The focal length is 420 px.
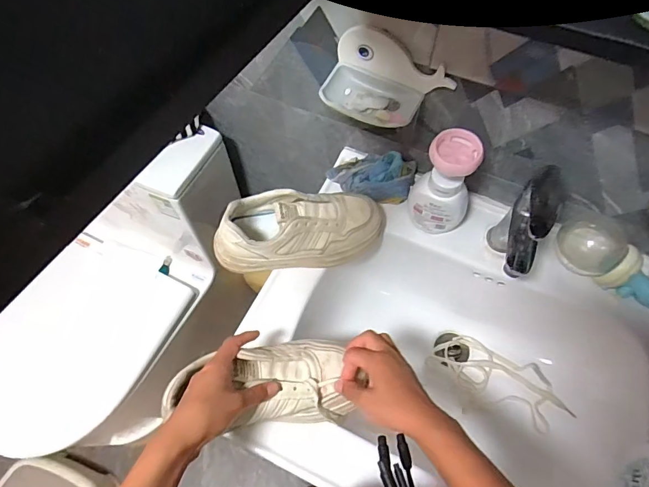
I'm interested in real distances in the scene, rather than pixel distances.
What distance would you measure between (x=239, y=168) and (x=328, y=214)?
14.37 inches

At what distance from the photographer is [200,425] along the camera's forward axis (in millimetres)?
383

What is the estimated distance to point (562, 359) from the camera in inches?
25.14

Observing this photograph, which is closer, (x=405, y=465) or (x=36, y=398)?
(x=405, y=465)

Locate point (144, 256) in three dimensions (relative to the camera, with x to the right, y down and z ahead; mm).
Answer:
(-409, 30, 973)

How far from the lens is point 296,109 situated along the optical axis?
698 mm

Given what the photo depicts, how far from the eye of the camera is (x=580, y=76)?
45.7 cm

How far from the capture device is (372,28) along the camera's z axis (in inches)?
20.71

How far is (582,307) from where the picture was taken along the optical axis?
0.611 meters

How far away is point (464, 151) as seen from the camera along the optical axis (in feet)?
1.752

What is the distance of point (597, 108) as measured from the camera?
0.479 m

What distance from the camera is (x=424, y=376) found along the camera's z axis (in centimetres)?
67.1

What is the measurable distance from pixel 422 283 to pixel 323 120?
0.313 m

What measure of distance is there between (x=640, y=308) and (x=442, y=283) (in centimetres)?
26.9

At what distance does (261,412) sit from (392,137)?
0.439 metres

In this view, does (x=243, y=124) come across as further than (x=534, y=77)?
Yes

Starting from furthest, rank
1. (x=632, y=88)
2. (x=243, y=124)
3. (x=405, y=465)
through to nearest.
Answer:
(x=243, y=124) > (x=632, y=88) > (x=405, y=465)

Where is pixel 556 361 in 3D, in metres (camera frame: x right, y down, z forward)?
(0.356, 0.180, 0.644)

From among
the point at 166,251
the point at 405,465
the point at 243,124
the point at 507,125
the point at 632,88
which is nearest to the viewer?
the point at 405,465

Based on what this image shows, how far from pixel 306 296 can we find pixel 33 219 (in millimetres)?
421

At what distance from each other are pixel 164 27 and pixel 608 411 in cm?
67.1

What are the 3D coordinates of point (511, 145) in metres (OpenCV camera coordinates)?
(0.251, -0.132, 0.567)

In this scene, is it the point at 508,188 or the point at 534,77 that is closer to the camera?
the point at 534,77
